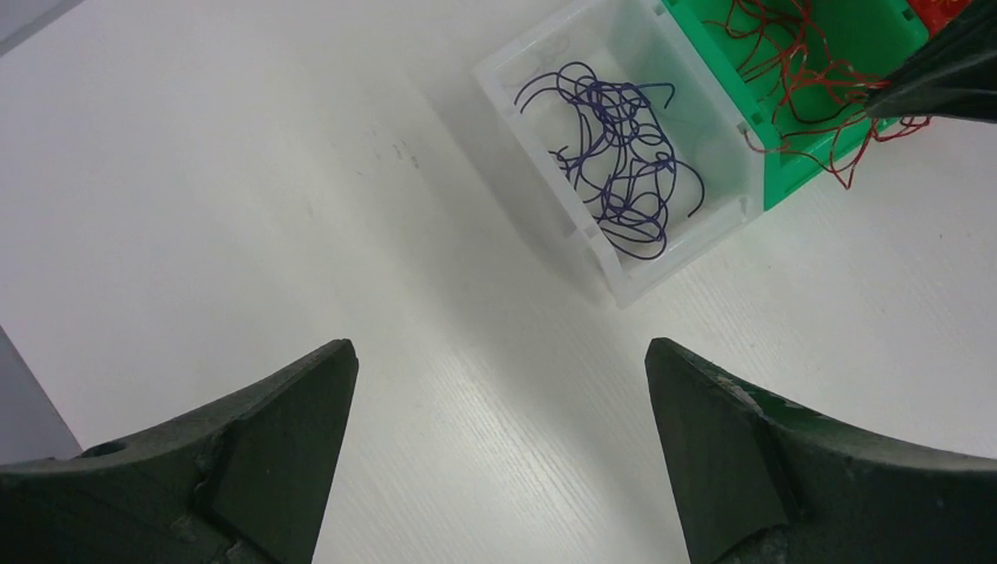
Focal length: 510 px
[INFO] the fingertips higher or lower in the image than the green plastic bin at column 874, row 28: Lower.
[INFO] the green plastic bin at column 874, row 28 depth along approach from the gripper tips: 9.7 inches.
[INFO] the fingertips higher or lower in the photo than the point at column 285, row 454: Higher.
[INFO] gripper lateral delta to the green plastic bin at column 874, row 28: Right by 9.4 inches.
